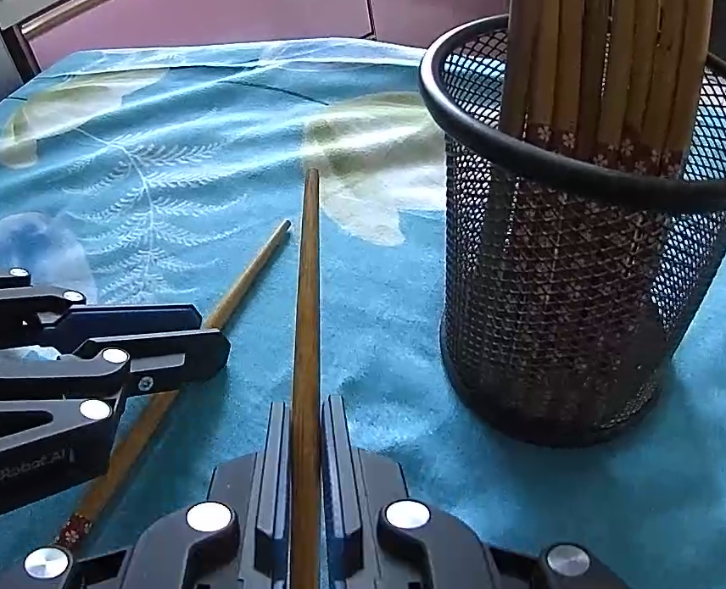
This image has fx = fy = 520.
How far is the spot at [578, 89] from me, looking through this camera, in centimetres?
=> approx. 12.6 cm
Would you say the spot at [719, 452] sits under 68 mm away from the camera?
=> no
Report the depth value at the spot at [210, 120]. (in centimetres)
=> approx. 29.5 cm
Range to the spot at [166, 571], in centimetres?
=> approx. 6.3 cm
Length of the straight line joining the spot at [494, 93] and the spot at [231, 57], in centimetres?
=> approx. 28.7 cm
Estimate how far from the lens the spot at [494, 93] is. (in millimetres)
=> approx. 133 mm
